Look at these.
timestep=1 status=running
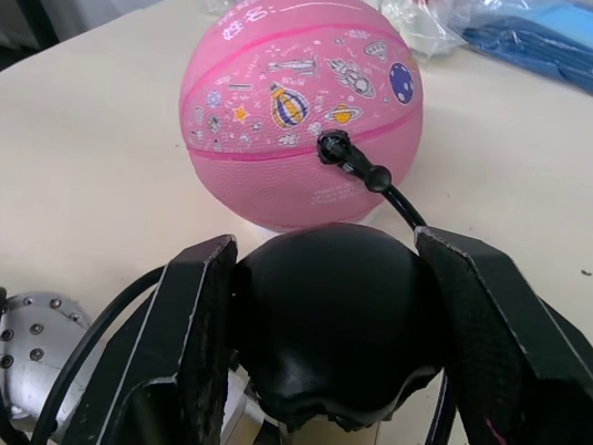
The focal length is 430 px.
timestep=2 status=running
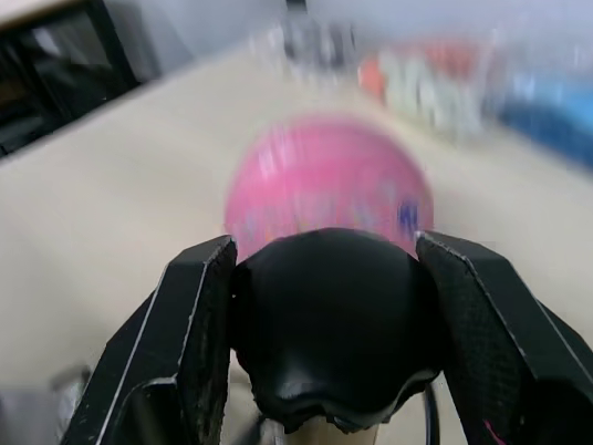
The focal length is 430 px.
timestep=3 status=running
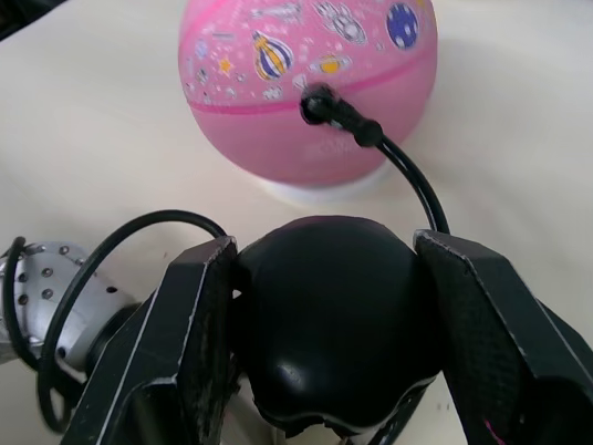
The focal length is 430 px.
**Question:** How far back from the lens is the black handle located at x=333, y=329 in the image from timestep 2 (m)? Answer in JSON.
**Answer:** {"estimate_m": 0.075}

